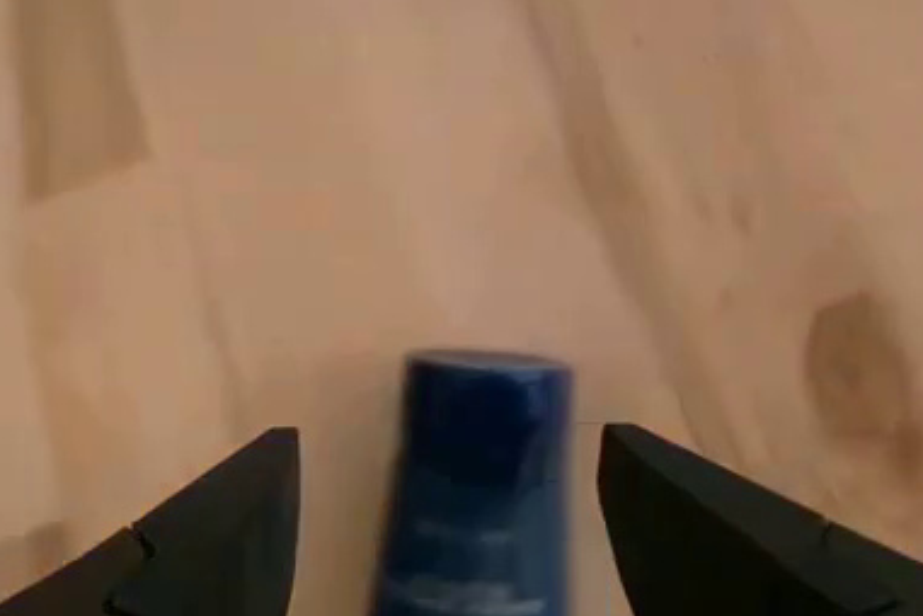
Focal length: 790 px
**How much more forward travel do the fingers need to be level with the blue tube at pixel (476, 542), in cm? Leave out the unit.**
0.8

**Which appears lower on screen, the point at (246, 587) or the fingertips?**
The point at (246, 587)

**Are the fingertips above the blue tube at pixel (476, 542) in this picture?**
Yep

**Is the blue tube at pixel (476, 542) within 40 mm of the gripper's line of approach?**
Yep

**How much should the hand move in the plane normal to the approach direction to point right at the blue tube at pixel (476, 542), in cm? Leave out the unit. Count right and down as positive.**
(0.3, 2.1)

